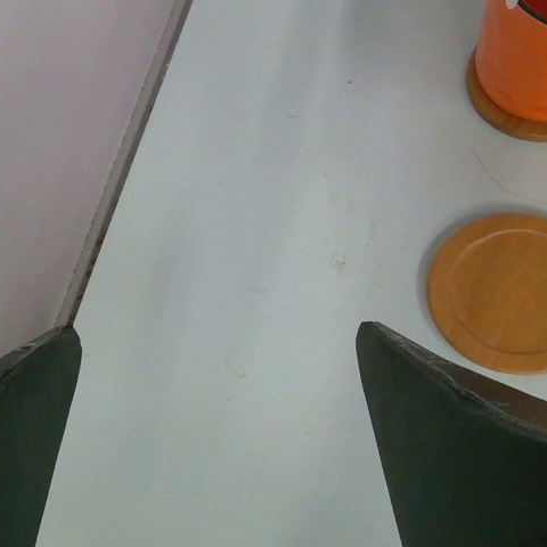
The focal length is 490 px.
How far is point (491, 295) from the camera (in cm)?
27.2
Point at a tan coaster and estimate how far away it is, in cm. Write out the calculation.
Position in the image: (521, 290)
Edge pixels: (520, 214), (520, 373)
Span in the image = 373 − 214 = 159 px
True span ≈ 8.9 cm
Distance from the camera = focal length × true span ÷ span in the image = 490 × 8.9 ÷ 159 = 27.4 cm
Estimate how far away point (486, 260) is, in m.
0.277
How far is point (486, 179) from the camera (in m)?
0.291
